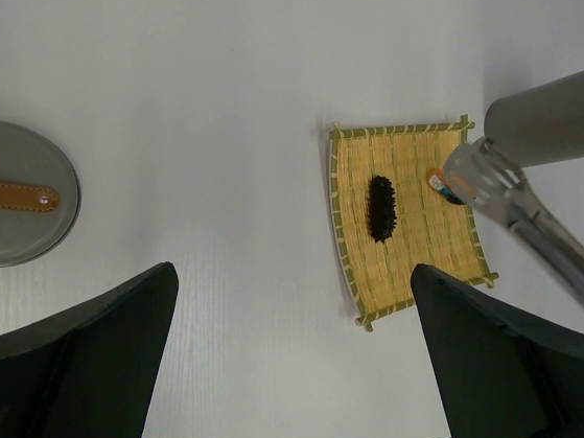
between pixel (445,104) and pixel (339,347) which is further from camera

Pixel (445,104).

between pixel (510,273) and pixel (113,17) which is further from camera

Pixel (510,273).

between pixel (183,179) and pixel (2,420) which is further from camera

Pixel (183,179).

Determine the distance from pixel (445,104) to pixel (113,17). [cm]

39.6 centimetres.

